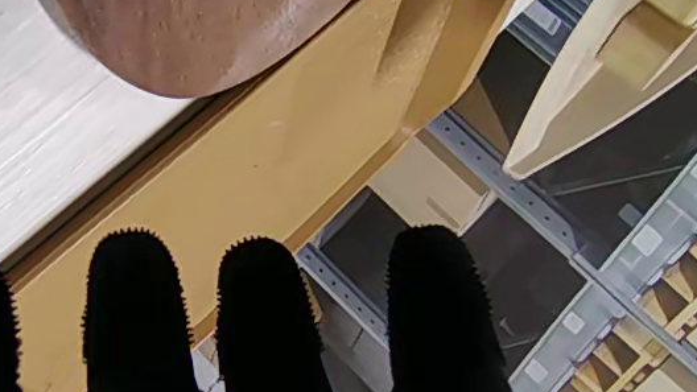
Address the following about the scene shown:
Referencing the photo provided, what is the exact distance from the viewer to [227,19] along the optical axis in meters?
0.223

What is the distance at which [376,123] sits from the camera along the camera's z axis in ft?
1.556

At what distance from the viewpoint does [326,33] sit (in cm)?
31.9

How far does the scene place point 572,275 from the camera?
0.623 m

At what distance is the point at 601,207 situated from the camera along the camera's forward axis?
2.069 feet

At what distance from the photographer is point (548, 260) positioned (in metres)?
0.626

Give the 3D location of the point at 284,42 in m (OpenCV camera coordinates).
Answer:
(-0.025, -0.056, 0.273)

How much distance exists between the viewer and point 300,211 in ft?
1.589

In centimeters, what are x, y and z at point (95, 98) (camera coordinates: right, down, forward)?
(-7.7, -3.1, 21.4)

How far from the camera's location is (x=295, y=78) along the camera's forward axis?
1.069 feet

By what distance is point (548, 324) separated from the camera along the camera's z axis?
24.25 inches

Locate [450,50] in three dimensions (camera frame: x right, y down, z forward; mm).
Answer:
(56, -84, 454)
